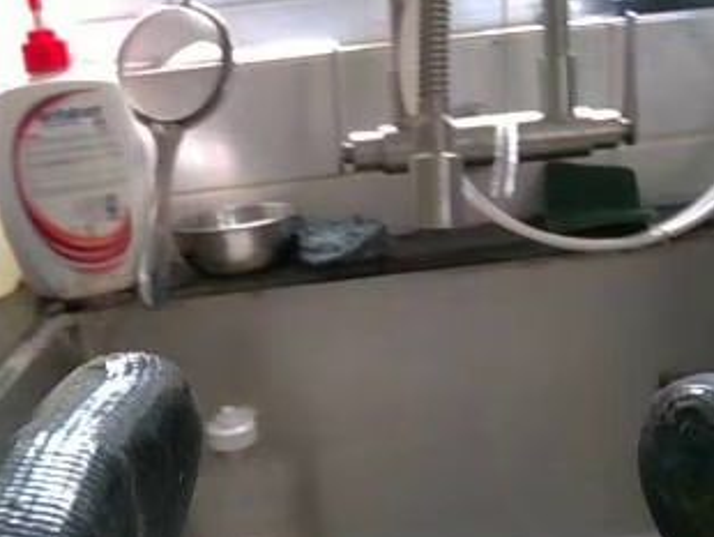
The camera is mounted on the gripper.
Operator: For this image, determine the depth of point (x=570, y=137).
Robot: approx. 585 millimetres
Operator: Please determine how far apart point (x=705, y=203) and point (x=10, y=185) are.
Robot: approx. 425 millimetres
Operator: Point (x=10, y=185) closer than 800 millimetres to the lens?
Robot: yep
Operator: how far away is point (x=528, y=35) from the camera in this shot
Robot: approx. 592 millimetres
